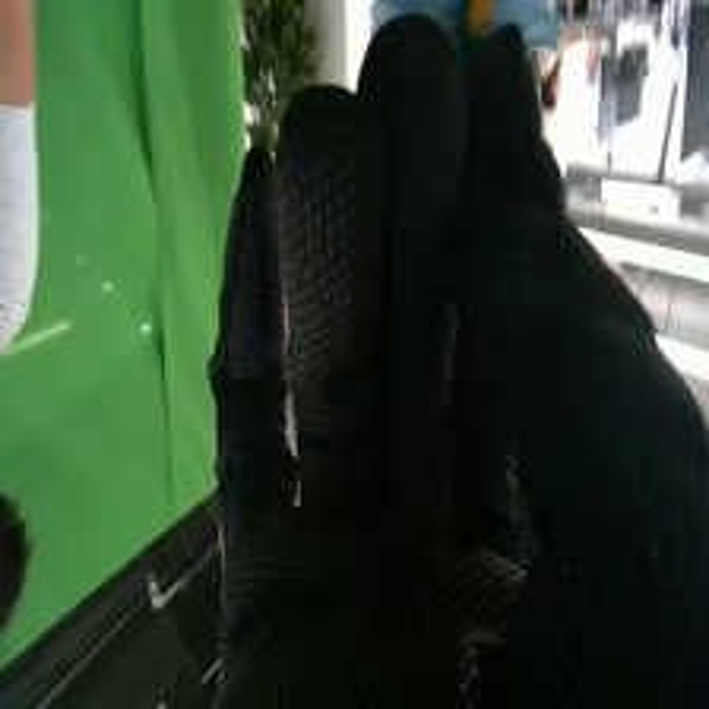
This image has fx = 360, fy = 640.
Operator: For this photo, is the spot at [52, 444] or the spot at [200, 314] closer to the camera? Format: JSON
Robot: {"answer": "spot at [52, 444]"}
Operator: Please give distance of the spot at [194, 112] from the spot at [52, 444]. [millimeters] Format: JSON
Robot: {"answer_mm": 789}
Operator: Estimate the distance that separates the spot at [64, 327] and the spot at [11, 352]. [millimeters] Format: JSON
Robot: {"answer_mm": 130}
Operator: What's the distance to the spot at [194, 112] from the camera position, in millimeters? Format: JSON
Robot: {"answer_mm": 1279}
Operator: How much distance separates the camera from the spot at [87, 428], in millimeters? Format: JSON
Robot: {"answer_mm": 1233}
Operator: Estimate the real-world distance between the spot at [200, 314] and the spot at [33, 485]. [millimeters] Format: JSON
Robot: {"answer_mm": 609}
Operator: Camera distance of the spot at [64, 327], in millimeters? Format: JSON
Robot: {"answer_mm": 1127}
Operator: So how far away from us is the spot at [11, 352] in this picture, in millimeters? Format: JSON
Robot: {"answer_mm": 1053}
